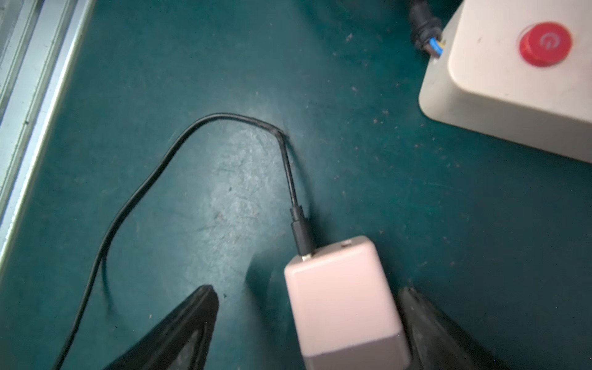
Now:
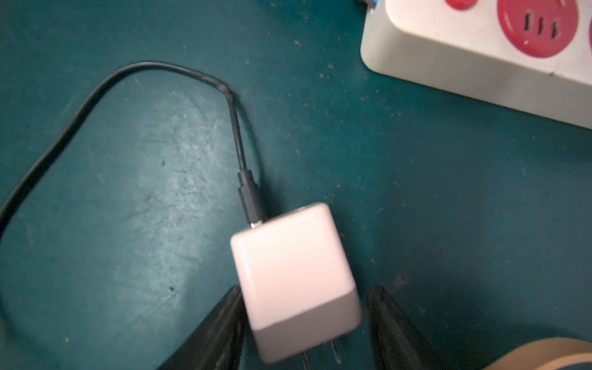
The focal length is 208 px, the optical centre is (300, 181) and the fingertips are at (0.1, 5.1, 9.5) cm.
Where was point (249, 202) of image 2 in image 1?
[300, 236]
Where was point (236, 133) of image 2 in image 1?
[290, 171]
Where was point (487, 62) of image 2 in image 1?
[574, 124]
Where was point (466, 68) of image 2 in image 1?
[546, 128]
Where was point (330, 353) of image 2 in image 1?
out of view
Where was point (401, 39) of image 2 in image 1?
[463, 97]
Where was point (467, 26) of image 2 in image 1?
[550, 85]
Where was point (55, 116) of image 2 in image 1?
[162, 144]
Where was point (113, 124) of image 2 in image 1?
[198, 153]
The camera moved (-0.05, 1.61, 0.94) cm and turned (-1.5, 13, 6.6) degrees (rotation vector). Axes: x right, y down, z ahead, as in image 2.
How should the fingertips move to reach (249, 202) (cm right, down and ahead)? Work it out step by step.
In image 1: (300, 236)
Lens distortion: small, but non-square pixels can throw off triangulation
Depth by eye ~ 8.8 cm
Right of the camera = (x - centre x) * depth / focal length = (249 - 300) * 8.8 / 208 = -2.2 cm
Down from the camera = (y - centre y) * depth / focal length = (202 - 181) * 8.8 / 208 = 0.9 cm
From the fingertips = (right, down, depth) - fingertips = (-2.2, 0.9, 8.8) - (0.1, 5.1, 9.5) = (-2.3, -4.2, -0.7) cm
Between the fingers? no
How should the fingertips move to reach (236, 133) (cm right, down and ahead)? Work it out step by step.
In image 1: (290, 171)
Lens distortion: small
Corrected for the turn = (290, 171) rotated by (1.5, -13, -6.6) degrees = (240, 169)
Shift in y = 169 - 133 = 36 px
Pixels from centre = 169 - 181 = -12 px
Depth = (focal length * move down - pixels from centre * move ahead) / shift = (208 * 1.61 - (-12) * 0.94) / 36 = (334.88 - (-11.28)) / 36 = 346.16 / 36 = 9.6 cm
Right of the camera = (x - centre x) * depth / focal length = (236 - 300) * 9.6 / 208 = -3.0 cm
Down from the camera = (y - centre y) * depth / focal length = (133 - 181) * 9.6 / 208 = -2.2 cm
From the fingertips = (right, down, depth) - fingertips = (-3.0, -2.2, 9.6) - (0.1, 5.1, 9.5) = (-3.1, -7.3, 0.1) cm
Between the fingers? no
